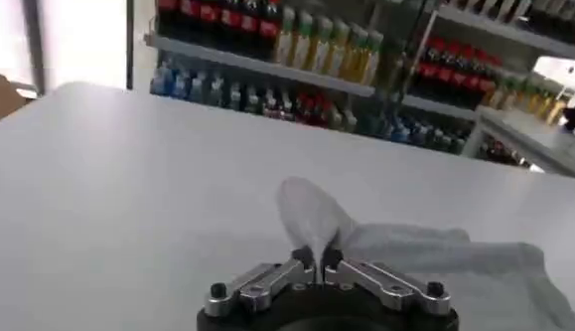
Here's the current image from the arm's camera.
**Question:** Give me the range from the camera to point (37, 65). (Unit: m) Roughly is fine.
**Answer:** It's 1.71 m away.

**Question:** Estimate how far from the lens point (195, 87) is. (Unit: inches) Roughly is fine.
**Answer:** 50 in, roughly.

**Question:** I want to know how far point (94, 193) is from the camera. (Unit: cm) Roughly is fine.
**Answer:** Estimated at 31 cm.

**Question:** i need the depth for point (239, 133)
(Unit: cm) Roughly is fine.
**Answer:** About 50 cm from the camera.

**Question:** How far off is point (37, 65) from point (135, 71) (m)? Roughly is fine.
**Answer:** Roughly 0.95 m in a straight line.

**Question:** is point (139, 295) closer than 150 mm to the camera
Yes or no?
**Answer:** no

